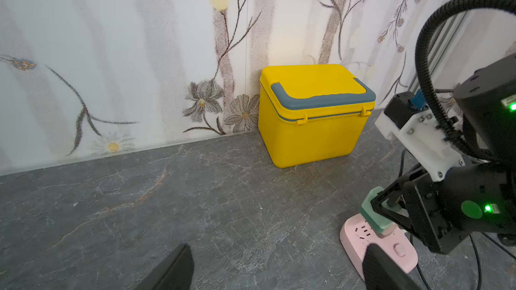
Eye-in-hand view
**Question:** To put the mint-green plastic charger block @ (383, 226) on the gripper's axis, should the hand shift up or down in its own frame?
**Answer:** down

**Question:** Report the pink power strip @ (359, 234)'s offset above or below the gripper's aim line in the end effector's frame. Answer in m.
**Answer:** 0.214 m down

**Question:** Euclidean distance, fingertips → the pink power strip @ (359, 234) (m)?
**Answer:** 0.313 m

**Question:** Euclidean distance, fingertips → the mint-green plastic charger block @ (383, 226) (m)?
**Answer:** 0.278 m

